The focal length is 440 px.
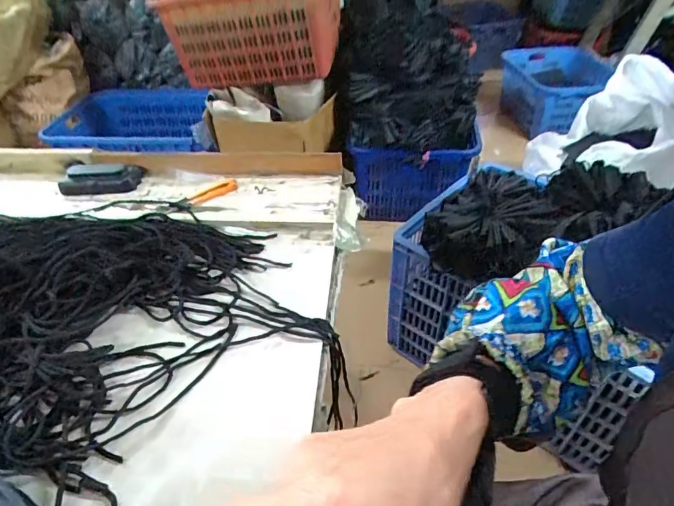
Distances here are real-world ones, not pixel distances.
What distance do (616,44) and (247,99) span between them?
6.054 ft

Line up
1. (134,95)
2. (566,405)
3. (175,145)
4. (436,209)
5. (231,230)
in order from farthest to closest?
(134,95), (175,145), (436,209), (231,230), (566,405)

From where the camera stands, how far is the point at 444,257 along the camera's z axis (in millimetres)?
904

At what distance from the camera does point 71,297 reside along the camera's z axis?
43.2cm

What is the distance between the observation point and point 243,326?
43.8cm

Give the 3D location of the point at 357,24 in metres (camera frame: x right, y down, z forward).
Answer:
(0.058, -0.646, 1.265)

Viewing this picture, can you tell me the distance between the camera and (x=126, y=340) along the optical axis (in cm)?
43.1

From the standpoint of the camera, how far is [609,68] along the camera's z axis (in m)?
2.164

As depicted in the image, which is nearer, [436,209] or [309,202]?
[309,202]

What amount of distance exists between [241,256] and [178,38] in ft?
3.692

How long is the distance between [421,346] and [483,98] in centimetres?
138.1

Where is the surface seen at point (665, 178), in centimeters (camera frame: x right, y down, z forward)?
(75.2, -17.1, 106.0)

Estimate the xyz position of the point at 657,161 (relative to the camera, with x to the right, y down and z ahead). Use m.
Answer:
(0.739, -0.213, 1.068)

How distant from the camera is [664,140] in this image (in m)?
1.110

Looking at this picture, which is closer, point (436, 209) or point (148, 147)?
point (436, 209)

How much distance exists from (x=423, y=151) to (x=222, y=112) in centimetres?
63.5

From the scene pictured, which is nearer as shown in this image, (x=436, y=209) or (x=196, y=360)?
(x=196, y=360)

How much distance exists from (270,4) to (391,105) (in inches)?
20.55

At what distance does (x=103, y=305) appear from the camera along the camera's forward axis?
0.443 m

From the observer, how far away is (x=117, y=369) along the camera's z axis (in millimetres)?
404

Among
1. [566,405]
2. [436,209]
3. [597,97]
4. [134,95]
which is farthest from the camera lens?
[134,95]

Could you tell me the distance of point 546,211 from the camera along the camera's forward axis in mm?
974

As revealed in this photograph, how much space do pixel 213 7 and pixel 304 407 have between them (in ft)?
3.773
